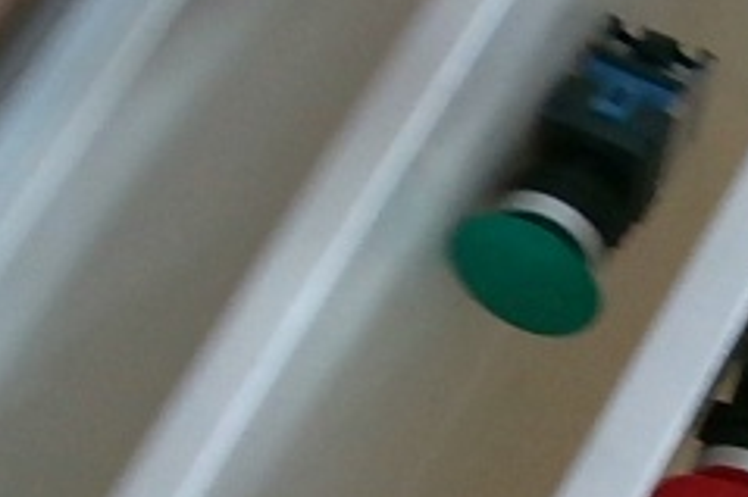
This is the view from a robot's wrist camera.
**Question:** If one sentence says the green-capped button seen at (568,189) is not left of centre and another says the green-capped button seen at (568,189) is not right of centre, which sentence is wrong, the first or the second?
a. the first
b. the second
**Answer:** b.

**Question:** To slide the green-capped button seen at (568,189) to the nearest side edge of the photo, which way should it move, right or left?
a. right
b. left
**Answer:** a.

